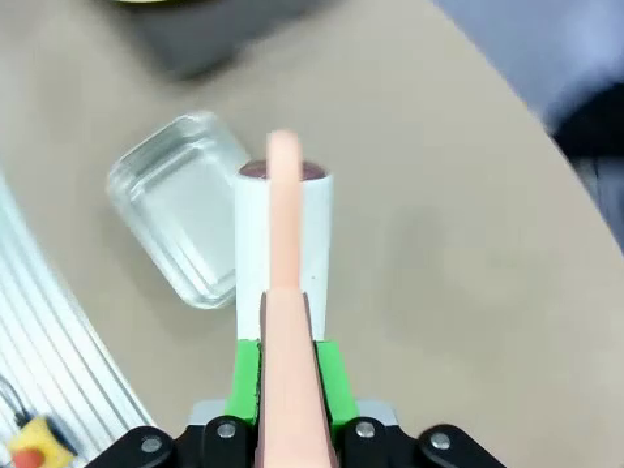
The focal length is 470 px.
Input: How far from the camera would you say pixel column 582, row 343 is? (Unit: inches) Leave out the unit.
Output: 20.5
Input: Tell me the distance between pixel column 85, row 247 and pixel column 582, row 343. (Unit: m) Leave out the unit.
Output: 0.613
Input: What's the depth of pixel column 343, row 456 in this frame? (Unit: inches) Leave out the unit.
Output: 3.8
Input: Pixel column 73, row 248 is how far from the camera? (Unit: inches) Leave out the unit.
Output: 19.4
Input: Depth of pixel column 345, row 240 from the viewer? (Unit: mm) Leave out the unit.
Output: 518
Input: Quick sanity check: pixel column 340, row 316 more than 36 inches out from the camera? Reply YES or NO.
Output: NO
